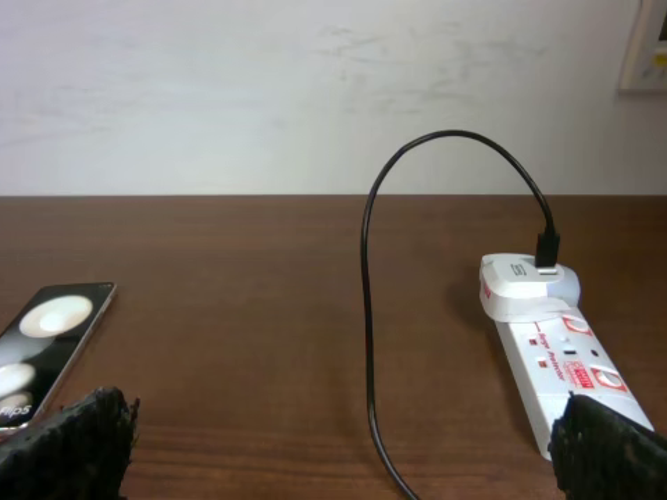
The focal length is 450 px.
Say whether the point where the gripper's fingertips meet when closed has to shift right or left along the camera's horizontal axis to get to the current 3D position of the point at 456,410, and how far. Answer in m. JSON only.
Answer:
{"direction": "right", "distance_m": 0.082}

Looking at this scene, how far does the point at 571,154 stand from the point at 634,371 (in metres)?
0.360

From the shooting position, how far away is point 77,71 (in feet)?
1.857

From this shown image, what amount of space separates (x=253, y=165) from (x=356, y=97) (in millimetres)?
167

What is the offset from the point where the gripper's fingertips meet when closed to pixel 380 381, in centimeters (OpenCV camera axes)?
(3.2, 6.3, 23.9)

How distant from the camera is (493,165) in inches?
24.03

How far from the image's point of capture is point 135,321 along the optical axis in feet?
1.324

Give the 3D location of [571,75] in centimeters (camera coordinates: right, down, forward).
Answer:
(29.7, -21.8, 54.9)

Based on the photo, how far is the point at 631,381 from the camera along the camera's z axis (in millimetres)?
320

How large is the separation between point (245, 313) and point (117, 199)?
34.6 cm

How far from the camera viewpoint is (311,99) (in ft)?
1.885

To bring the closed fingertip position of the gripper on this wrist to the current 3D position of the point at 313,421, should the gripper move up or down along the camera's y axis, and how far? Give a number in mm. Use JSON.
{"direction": "down", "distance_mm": 81}

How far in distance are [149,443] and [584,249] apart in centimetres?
46.4

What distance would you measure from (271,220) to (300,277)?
139 millimetres

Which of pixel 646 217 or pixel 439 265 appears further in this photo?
pixel 646 217

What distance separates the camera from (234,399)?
0.324 metres

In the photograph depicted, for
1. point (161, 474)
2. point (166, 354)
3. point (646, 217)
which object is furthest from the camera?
point (646, 217)

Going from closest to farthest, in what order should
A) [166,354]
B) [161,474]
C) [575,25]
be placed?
1. [161,474]
2. [166,354]
3. [575,25]

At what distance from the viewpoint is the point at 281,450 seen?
0.286m

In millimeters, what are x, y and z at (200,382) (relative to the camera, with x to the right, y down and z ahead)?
(-98, 99, 338)

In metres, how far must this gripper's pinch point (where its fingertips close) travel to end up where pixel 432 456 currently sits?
0.214

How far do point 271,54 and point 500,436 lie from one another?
0.480m

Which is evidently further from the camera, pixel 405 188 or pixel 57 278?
pixel 405 188

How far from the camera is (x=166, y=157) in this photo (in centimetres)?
62.0

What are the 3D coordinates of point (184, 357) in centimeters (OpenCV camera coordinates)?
(-11.9, 8.6, 36.3)

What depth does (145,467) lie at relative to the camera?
279mm

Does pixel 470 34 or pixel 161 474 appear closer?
pixel 161 474
